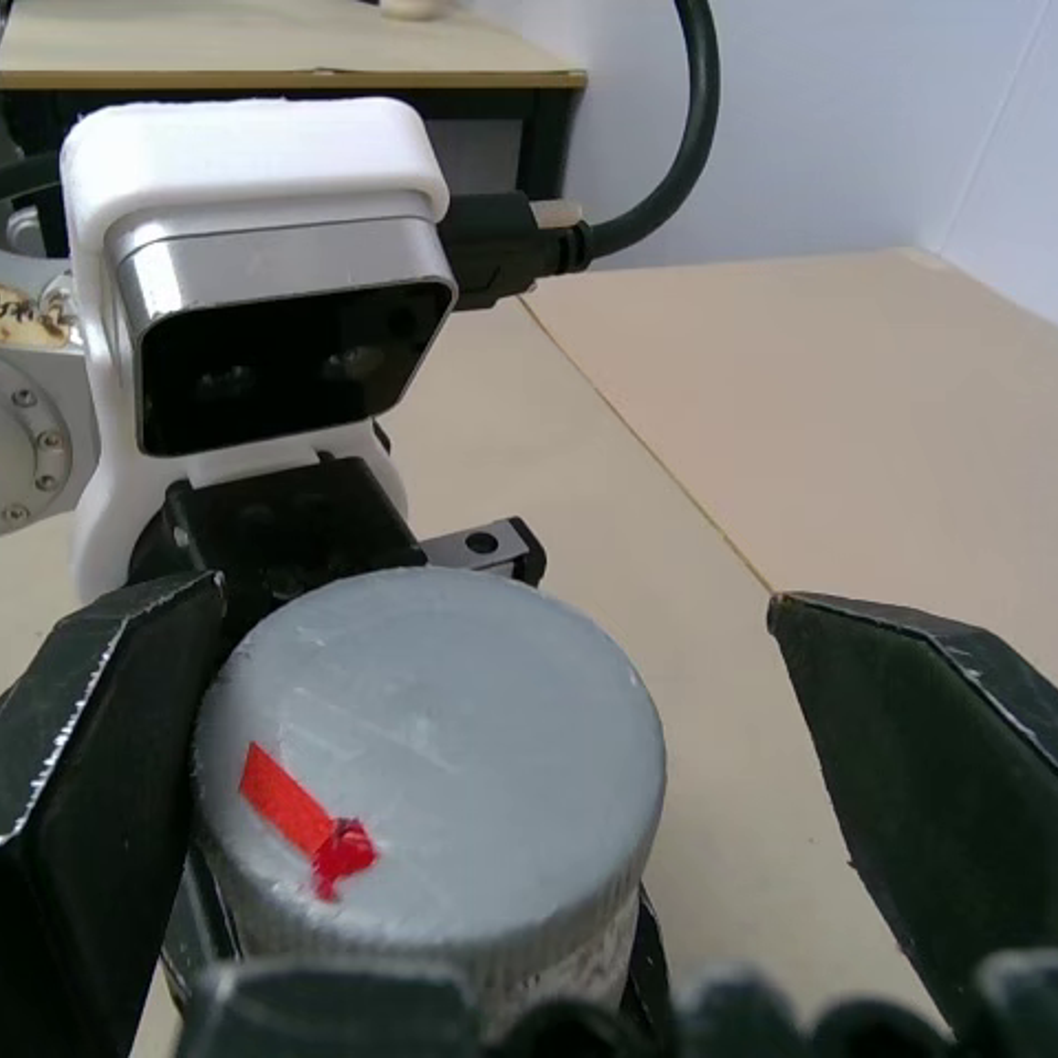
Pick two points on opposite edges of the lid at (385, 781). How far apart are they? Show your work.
Real span ≈ 4.4 cm
Edge pixels: (193, 740), (652, 839)
Apparent span = √((652 - 193)² + (839 - 740)²) = 470 px
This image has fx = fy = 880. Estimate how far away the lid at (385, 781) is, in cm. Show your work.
Distance = focal length × real span / apparent span = 880 × 4.4 / 470 = 8.2 cm
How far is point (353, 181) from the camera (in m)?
0.11
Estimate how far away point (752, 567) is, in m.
0.40
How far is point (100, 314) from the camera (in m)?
0.12
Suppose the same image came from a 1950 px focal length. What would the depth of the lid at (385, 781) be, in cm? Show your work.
Distance = focal length × real span / apparent span = 1950 × 4.4 / 470 = 18.3 cm
